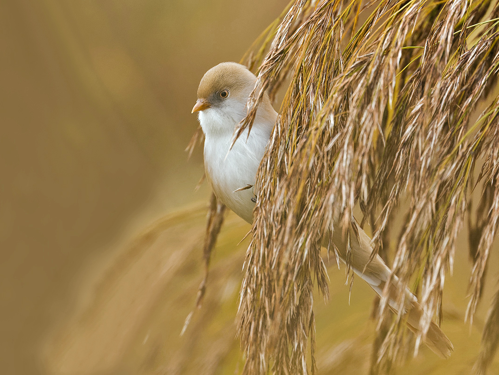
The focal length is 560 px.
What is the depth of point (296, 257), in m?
0.170
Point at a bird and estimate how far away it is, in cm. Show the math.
Location: (245, 166)
Edges: (198, 89), (445, 357)
Size in pixels = √((445 - 198)² + (357 - 89)²) = 364 px
Physical size ≈ 14.5 cm
Depth = focal length · physical size / size in pixels = 560 · 14.5 / 364 = 22.3 cm
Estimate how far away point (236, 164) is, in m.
0.215
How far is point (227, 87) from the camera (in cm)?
22.3
